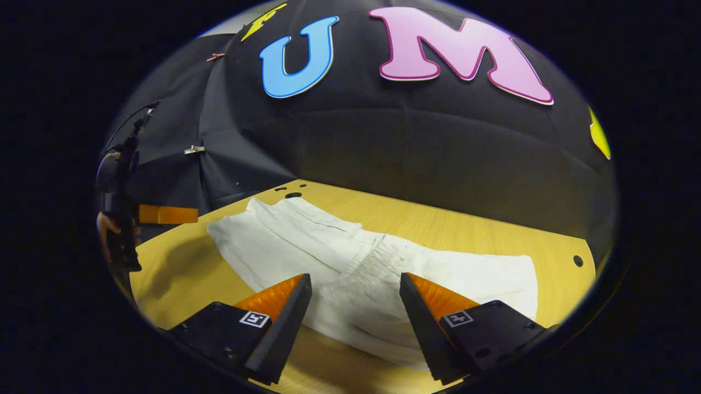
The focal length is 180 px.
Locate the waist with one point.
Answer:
(378,257)

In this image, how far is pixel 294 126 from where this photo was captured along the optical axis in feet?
1.658

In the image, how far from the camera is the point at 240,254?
26.1cm

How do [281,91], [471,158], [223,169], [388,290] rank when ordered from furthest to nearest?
[223,169] → [281,91] → [471,158] → [388,290]

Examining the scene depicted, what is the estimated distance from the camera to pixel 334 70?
0.315m

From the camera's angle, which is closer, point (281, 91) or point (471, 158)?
point (471, 158)

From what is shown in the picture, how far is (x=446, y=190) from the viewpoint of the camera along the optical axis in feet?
1.237

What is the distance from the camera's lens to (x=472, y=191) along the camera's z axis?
1.084 feet

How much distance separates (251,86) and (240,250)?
0.682 metres

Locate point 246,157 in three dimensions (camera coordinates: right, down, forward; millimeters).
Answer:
(-492, -235, 688)

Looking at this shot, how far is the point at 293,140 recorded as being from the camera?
0.548 m

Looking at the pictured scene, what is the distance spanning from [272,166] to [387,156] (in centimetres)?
52.7

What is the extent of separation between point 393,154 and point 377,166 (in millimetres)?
66

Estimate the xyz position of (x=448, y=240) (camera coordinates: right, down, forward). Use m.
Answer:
(0.184, 0.084, 0.291)

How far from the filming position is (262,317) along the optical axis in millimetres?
64

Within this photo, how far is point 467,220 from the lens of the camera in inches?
13.68

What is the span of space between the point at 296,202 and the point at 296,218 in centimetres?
10.0

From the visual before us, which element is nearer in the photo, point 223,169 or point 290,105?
point 290,105
